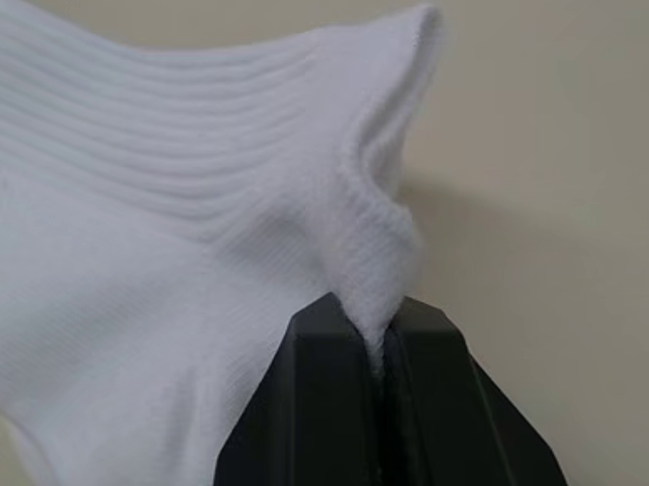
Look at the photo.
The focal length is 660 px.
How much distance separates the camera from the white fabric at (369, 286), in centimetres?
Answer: Looks like 7.9 cm.
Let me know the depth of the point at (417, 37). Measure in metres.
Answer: 0.102 m.
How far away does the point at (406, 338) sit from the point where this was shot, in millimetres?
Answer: Approximately 73 mm.
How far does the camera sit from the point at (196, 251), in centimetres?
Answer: The point at (196, 251) sits about 11.6 cm away.
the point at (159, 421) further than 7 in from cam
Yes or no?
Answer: no
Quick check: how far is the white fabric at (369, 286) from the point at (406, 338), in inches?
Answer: Roughly 0.3 in in a straight line.
